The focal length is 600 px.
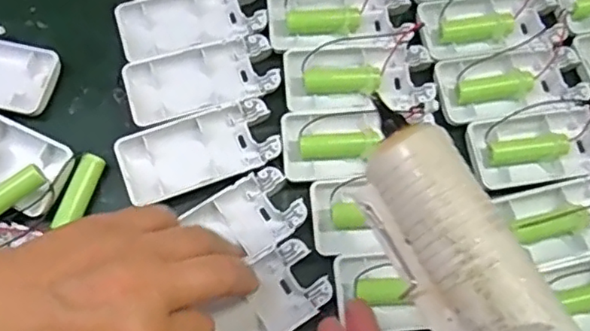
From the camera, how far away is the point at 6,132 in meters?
0.37

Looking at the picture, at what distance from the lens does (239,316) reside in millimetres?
343

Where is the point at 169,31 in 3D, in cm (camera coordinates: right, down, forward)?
(-8.5, -9.1, 40.8)

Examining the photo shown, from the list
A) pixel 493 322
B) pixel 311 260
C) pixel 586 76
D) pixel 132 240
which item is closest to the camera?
pixel 493 322

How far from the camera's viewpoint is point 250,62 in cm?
39.5

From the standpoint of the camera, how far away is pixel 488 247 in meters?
0.23

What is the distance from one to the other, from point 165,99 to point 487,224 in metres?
0.23

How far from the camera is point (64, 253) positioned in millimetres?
259

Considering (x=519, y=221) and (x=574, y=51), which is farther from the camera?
(x=574, y=51)

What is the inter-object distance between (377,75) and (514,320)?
0.20m

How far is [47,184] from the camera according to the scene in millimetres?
353

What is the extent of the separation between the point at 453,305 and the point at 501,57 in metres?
0.21

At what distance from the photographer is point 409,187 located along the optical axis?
0.25 meters

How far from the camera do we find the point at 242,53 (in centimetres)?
39.7

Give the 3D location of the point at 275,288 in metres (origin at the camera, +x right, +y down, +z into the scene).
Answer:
(-0.011, 0.071, 0.348)

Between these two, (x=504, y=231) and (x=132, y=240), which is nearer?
(x=504, y=231)

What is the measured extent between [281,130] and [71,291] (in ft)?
0.55

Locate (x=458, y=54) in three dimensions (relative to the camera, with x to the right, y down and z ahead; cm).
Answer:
(10.8, -7.3, 39.5)

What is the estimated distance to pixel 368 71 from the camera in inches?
15.19

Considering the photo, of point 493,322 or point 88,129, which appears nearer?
point 493,322

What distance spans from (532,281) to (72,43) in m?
0.33

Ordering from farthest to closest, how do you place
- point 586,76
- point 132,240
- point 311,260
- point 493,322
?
point 586,76 > point 311,260 > point 132,240 > point 493,322
